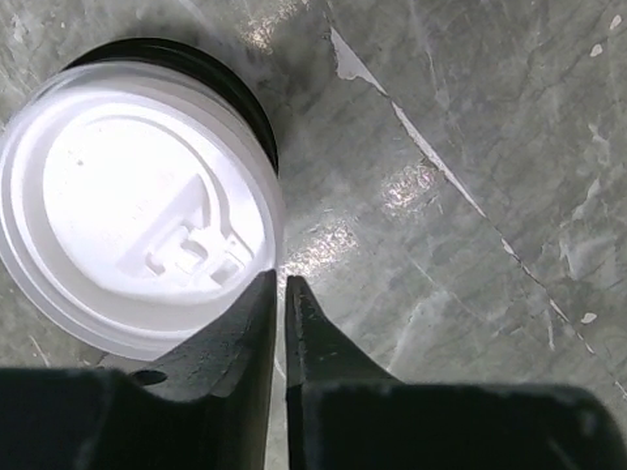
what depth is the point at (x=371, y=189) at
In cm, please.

21.6 cm

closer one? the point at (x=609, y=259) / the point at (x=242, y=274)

The point at (x=242, y=274)

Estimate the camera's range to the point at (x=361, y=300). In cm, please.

24.2 cm

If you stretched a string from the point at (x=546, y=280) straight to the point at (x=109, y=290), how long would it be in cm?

18.5 cm

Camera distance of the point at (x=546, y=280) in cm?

23.3 cm

